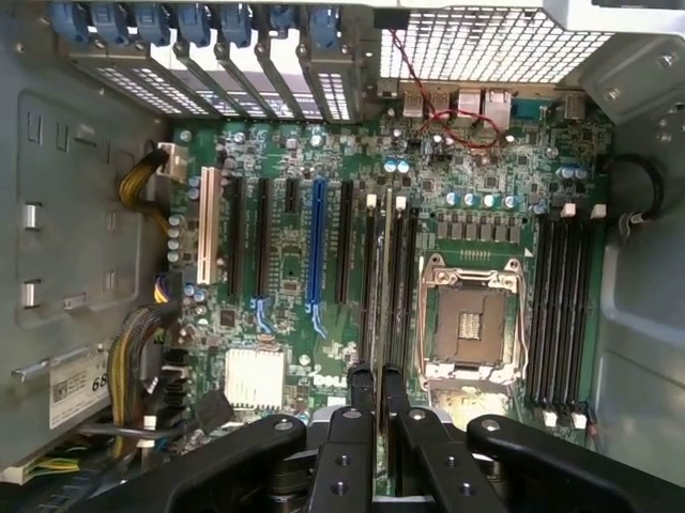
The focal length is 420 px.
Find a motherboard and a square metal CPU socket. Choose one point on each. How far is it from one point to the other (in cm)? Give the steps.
Motherboard: at (379, 241), depth ≈ 30.9 cm
Square metal CPU socket: at (469, 337), depth ≈ 31.0 cm
Gap in the image plane ≈ 9.7 cm
Depth gap = 31.0 − 30.9 = 0.1 cm
Distance = √(gap in the image plane² + depth gap²) = √(9.7² + 0.1²) = 9.7 cm
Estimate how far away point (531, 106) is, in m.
0.291
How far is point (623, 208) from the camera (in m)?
0.284
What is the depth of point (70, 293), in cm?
23.2
